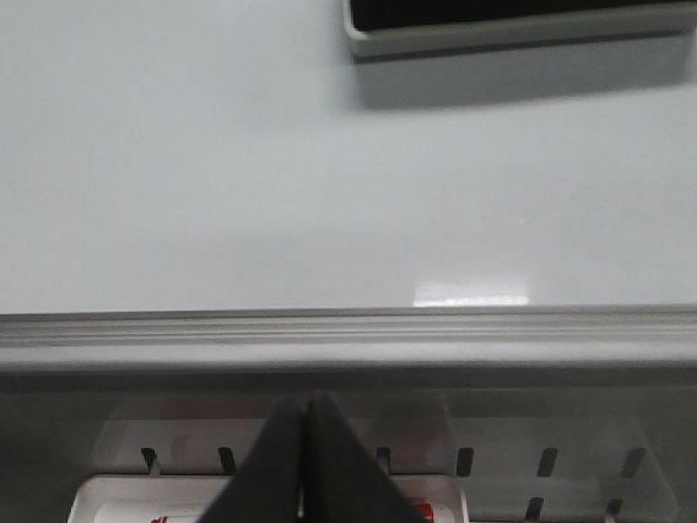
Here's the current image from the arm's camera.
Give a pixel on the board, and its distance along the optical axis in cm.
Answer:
(158, 154), 21 cm
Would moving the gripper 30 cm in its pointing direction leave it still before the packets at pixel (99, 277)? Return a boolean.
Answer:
No packets in view
